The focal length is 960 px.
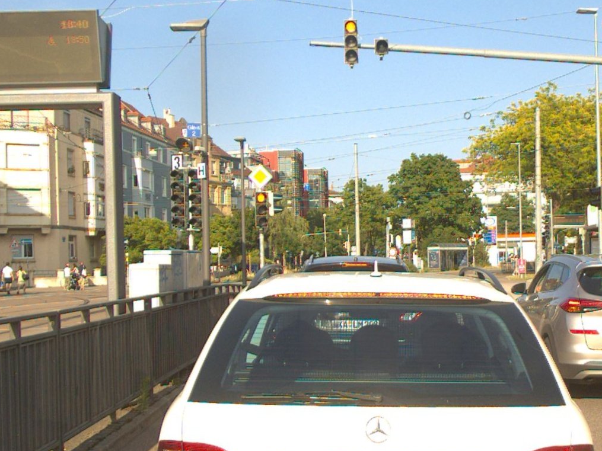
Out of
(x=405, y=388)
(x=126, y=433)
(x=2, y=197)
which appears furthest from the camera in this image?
(x=2, y=197)

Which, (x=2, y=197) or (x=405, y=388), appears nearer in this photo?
(x=405, y=388)

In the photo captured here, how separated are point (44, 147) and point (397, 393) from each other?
3003 inches

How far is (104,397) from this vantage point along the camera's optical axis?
753cm

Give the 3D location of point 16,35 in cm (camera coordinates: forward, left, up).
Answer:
(863, 246, 157)

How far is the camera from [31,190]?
7619 cm

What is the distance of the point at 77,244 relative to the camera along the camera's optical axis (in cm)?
8107

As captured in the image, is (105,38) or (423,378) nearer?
(423,378)

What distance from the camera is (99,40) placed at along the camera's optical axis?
8.57 m

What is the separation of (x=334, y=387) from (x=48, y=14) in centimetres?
622

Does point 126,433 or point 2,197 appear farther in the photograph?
point 2,197

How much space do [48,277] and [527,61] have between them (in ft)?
208

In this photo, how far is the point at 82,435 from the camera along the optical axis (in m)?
7.32

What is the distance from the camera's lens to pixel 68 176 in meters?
80.0

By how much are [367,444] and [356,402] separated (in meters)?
0.14

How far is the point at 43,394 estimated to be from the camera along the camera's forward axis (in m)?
6.16

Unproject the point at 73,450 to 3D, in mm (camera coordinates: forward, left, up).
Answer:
(6825, 1591, -1505)

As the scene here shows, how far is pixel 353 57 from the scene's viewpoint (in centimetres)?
1898

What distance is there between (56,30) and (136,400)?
3.17 metres

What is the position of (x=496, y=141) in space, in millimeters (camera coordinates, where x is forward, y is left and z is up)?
(68703, -14134, 5790)

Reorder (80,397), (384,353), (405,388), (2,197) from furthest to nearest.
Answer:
(2,197) > (80,397) > (384,353) > (405,388)

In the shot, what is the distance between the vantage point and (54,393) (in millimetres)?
6284

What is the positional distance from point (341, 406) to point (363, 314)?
1.91ft
